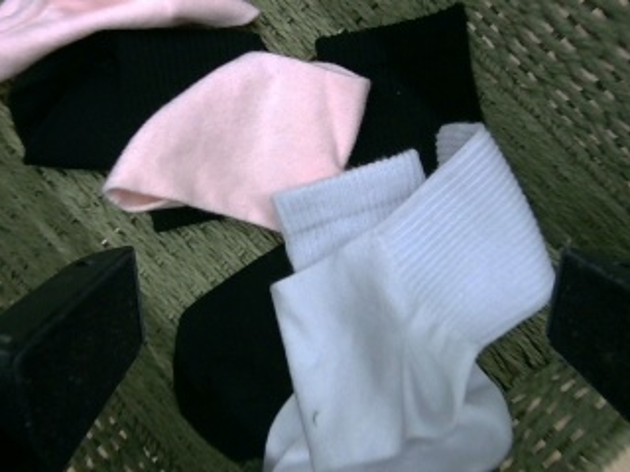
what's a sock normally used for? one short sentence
It's worn on the foot to keep it warm and comfortable.

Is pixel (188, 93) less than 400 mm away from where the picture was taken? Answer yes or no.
yes

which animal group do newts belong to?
amphibians

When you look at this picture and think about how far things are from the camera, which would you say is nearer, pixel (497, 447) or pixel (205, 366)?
pixel (497, 447)

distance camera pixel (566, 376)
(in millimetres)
approximately 184 mm

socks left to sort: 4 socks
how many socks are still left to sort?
4 socks

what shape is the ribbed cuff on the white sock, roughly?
roughly rectangular

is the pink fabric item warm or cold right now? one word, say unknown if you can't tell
unknown

